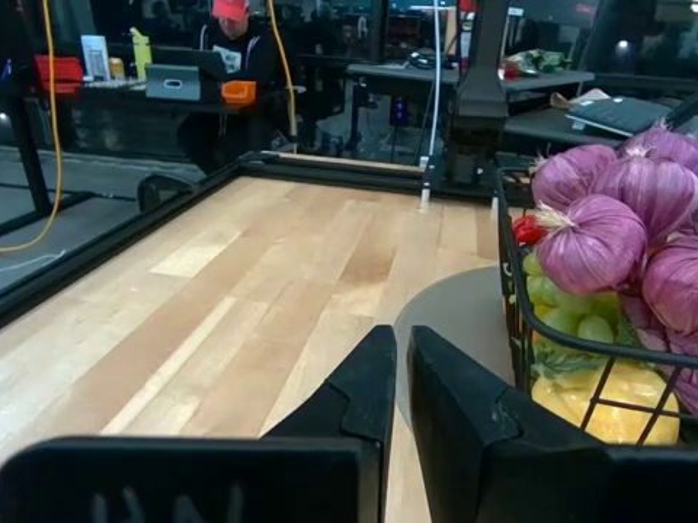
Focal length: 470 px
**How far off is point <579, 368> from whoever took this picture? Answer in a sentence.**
It's roughly 0.9 ft from the lens.

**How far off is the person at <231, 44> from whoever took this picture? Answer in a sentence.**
It's roughly 7.4 ft from the lens.

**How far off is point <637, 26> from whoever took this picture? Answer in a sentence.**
It's roughly 8.7 ft from the lens.

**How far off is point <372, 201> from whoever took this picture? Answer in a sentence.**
It's roughly 2.5 ft from the lens.

